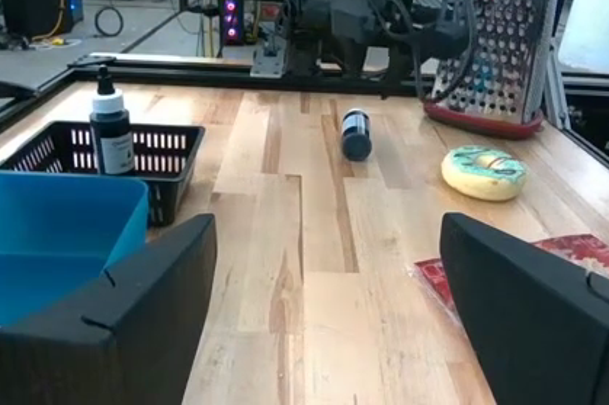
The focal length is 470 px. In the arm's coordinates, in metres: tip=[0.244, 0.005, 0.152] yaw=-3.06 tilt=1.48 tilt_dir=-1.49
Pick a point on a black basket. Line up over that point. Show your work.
Black basket: pixel (57, 151)
Spot straight below the gripper: below the image
Gap right in the image ≈ -0.236 m
Gap up in the image ≈ 0.322 m
Image right, in the arm's axes = (cos(yaw), sin(yaw)) = (cos(-3.06), sin(-3.06)) = (-0.997, -0.082)
Image up, in the arm's axes = (-sin(yaw), cos(yaw)) = (0.082, -0.997)
Move = gap right × image right + gap up × image up = -0.236 × (-0.997, -0.082) + 0.322 × (0.082, -0.997) = (0.262, -0.302) m
Target = tip + move = (0.244, 0.005) + (0.262, -0.302) = (0.506, -0.297) m
Length of the move = √(0.262² + (-0.302)²) = 0.400 m
Lined up to begin with (within 0.02 m)? 0.400 ≥ 0.02, so no
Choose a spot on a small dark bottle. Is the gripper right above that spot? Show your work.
Small dark bottle: pixel (358, 142)
Spot straight below the gripper: below the image
Gap right in the image ≈ 0.071 m
Gap up in the image ≈ 0.397 m
Image right, in the arm's axes = (cos(yaw), sin(yaw)) = (cos(-3.06), sin(-3.06)) = (-0.997, -0.082)
Image up, in the arm's axes = (-sin(yaw), cos(yaw)) = (0.082, -0.997)
Move = gap right × image right + gap up × image up = 0.071 × (-0.997, -0.082) + 0.397 × (0.082, -0.997) = (-0.038, -0.402) m
Target = tip + move = (0.244, 0.005) + (-0.038, -0.402) = (0.206, -0.397) m
Length of the move = √((-0.038)² + (-0.402)²) = 0.404 m
Lined up (within 0.02 m)? 0.404 ≥ 0.02, so no
